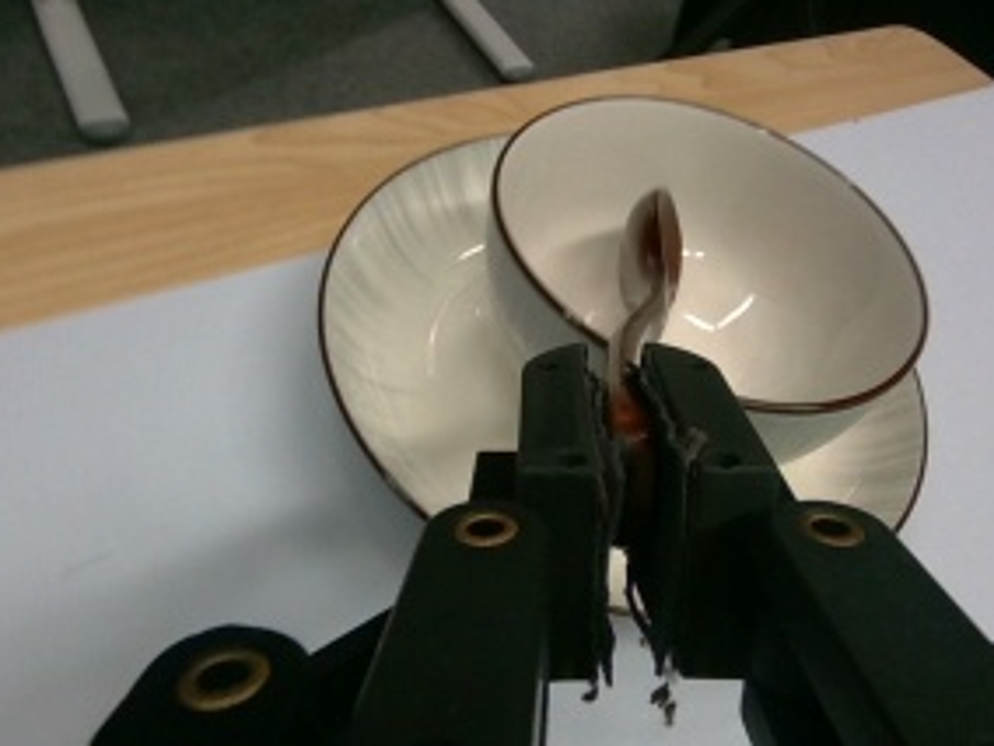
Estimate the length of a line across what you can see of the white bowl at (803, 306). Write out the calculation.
True span: about 11.1 cm
Edges: (495, 199), (925, 311)
Apparent span = sqrt((925 - 495)^2 + (311 - 199)^2) = 444 px
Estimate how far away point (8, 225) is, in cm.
25.9
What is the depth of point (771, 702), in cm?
7.5
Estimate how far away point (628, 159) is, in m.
0.223
